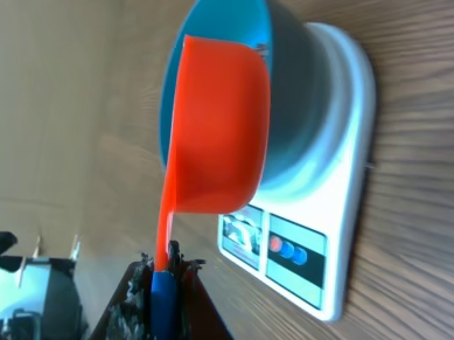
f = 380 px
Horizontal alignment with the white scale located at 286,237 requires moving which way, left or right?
right

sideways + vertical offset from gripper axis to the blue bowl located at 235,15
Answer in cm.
5.0 centimetres right, then 3.7 centimetres up

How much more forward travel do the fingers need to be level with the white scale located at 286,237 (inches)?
6.8 inches

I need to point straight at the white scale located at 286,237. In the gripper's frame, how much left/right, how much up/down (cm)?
8.9 centimetres right, then 12.1 centimetres down

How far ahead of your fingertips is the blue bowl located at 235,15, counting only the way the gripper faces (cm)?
26.4 centimetres

